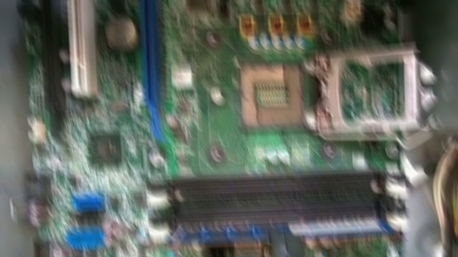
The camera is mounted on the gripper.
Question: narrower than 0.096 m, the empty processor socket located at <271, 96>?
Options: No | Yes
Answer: Yes

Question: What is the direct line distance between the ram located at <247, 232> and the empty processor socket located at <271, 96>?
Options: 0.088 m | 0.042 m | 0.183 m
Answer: 0.088 m

